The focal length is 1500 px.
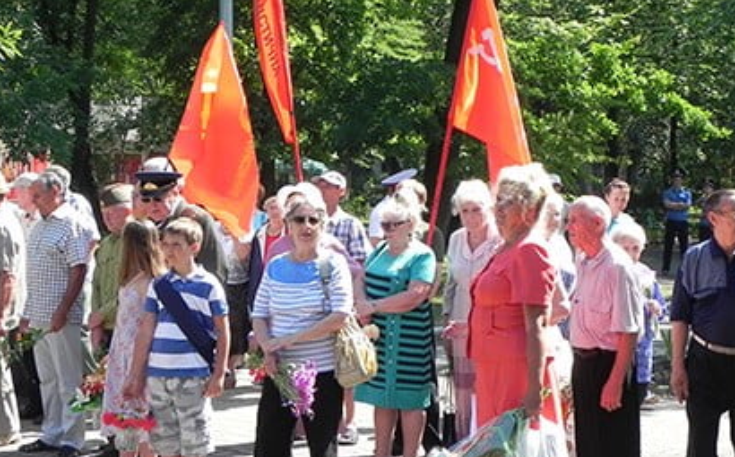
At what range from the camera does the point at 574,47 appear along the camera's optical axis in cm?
2822

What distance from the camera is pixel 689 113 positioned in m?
33.1

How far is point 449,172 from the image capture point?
78.0ft

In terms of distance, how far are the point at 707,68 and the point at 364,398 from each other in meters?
28.6

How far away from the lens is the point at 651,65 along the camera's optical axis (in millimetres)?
34336

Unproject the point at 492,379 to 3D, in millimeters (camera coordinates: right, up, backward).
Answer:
(566, -686, -6842)

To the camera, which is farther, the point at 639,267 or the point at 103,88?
the point at 103,88

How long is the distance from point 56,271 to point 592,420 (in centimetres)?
413

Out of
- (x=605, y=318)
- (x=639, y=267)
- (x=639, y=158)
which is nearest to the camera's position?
(x=605, y=318)

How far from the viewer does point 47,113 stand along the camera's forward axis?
22941mm

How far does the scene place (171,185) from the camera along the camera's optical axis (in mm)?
9065

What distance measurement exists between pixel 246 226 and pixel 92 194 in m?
19.2

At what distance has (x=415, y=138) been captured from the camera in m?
22.7

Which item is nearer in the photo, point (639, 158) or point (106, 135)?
point (106, 135)

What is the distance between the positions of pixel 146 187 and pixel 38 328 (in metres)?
1.68

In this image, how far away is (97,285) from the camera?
9.66 meters

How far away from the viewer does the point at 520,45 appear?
88.9ft

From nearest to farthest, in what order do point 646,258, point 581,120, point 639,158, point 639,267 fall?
point 639,267 < point 581,120 < point 646,258 < point 639,158

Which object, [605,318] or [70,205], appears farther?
[70,205]

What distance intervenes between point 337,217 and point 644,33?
27672 millimetres

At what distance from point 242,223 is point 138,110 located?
846 inches

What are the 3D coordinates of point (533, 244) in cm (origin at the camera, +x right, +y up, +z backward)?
(74, -7, -668)

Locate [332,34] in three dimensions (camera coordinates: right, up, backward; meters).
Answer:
(-0.59, 3.24, -25.04)
